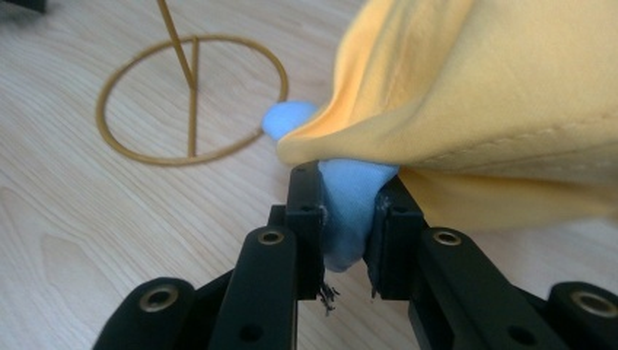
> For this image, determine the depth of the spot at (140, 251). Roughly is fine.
19 cm.
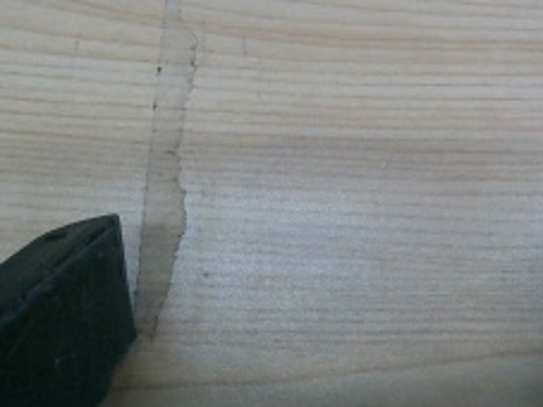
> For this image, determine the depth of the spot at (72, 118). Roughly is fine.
12 cm.
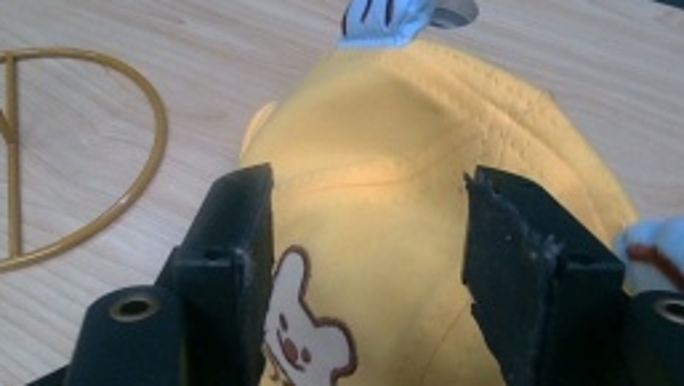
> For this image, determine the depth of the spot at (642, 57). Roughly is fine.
38 cm.
